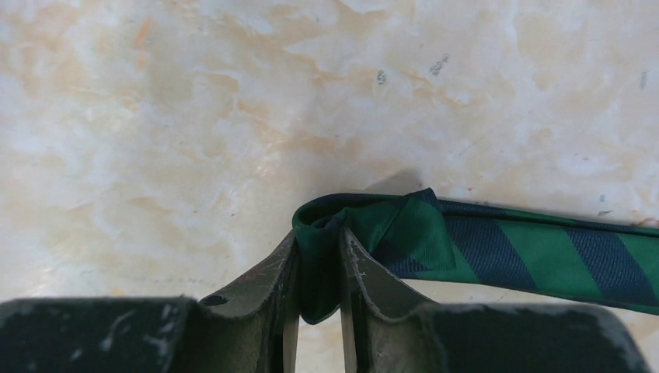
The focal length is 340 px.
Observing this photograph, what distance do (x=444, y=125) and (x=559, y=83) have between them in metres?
0.053

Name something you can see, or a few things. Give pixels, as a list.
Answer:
- tie [544,252]

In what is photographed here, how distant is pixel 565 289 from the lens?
16.3 centimetres

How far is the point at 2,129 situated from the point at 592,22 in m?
0.267

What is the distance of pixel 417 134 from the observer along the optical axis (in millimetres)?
153

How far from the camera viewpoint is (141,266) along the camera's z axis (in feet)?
0.554

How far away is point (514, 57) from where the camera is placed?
0.145 meters

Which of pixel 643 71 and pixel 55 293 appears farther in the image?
pixel 55 293

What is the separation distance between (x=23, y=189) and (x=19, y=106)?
0.039m

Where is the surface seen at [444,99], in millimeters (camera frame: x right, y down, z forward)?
(51, -40, 150)

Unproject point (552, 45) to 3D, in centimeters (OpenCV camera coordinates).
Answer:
(9.6, -6.2, 14.4)

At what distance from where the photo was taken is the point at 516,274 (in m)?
0.162

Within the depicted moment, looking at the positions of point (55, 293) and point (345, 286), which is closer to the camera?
point (345, 286)

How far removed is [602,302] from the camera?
0.165m

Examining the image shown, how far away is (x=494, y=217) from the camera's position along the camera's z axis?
162 millimetres

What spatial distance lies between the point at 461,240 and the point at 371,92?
81mm

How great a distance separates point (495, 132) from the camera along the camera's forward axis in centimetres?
15.3
